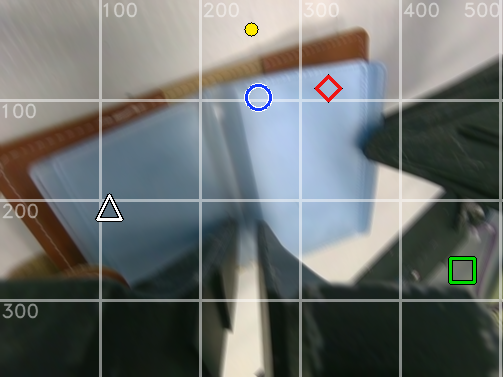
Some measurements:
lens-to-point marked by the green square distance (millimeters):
464
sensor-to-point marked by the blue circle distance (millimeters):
121
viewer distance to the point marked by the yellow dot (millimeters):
125
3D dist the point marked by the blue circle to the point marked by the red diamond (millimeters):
31
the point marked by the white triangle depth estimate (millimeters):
112
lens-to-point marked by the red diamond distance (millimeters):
128
